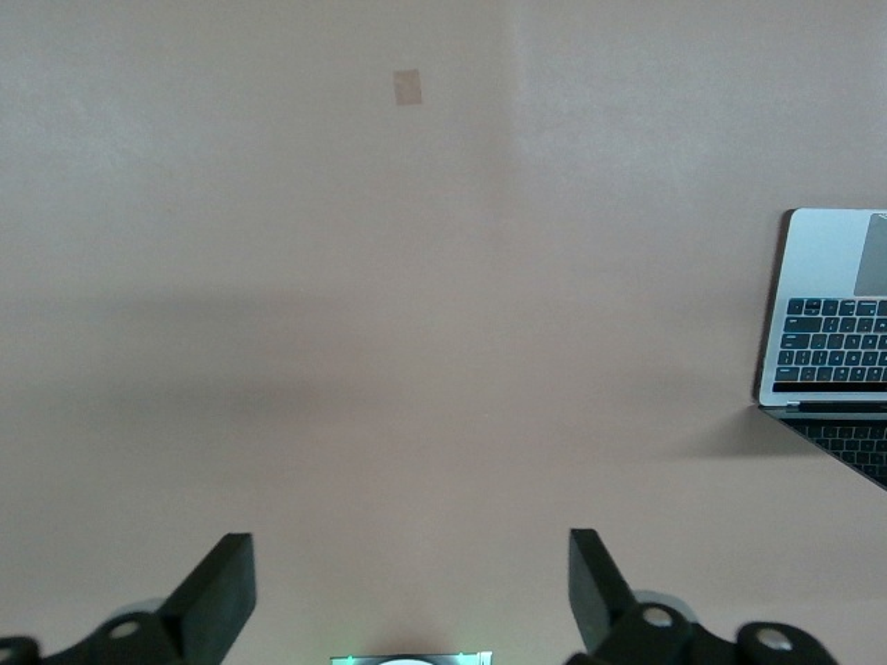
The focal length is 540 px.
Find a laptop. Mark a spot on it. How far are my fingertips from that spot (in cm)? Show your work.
Where the fingertips would meet: at (414, 541), depth ≈ 16.4 cm
Laptop: at (821, 381), depth ≈ 57.9 cm
Ahead = object depth - fingertip depth = 57.9 - 16.4 = 41.5 cm
Right of the fingertips ≈ 41.7 cm
Down from the fingertips ≈ -1.5 cm
Straight-line distance = √(ahead² + right² + down²) = √(41.5² + 41.7² + (-1.5)²) = 58.9 cm
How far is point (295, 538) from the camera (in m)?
0.603
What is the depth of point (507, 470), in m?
0.594
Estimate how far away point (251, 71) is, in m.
0.481
